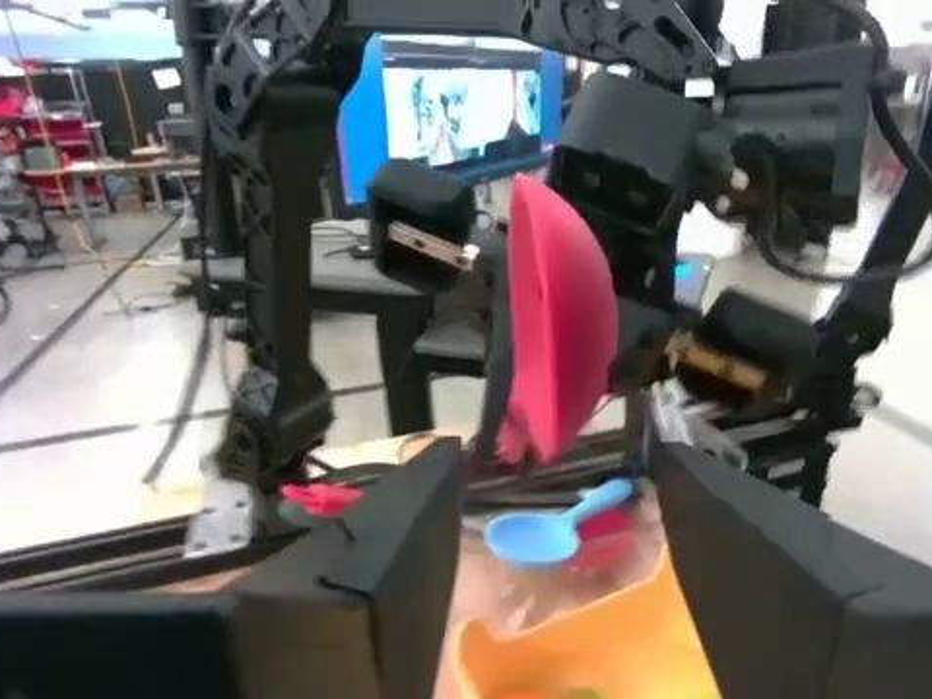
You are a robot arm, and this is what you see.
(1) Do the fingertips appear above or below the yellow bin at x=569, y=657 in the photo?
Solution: above
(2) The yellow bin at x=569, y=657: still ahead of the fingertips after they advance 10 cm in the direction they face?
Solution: yes
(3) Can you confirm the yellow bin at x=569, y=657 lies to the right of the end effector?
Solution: yes
